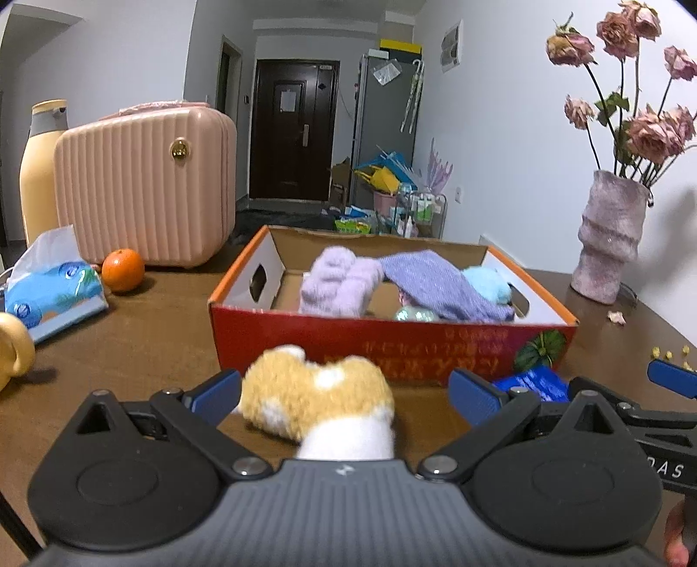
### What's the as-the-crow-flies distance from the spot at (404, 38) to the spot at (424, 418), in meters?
3.846 m

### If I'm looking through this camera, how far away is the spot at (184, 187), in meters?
0.380 m

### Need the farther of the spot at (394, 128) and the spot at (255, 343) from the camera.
the spot at (394, 128)

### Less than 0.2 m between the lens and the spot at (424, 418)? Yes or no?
no

